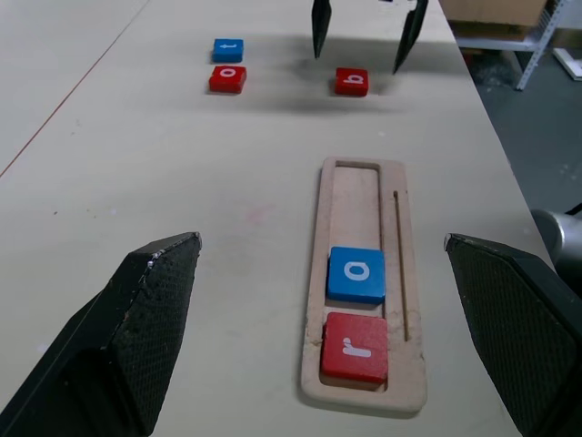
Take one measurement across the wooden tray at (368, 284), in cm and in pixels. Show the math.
Actual size ≈ 6.1 cm
Edge pixels: (310, 280), (416, 288)
Apparent size = √((416 − 310)² + (288 − 280)²) = 106 px
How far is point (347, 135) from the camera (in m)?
0.296
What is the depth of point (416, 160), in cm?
27.9
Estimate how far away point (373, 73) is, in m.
0.362
